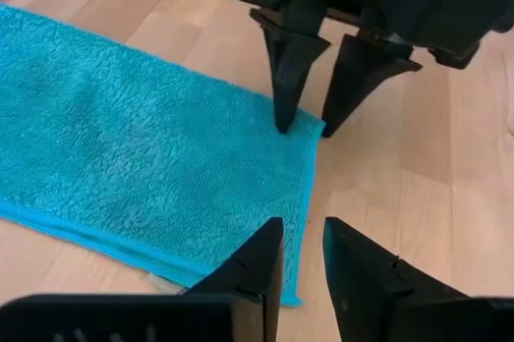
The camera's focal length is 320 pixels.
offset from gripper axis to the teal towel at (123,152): Left 106 millimetres; up 2 millimetres.
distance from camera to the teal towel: 203 millimetres.
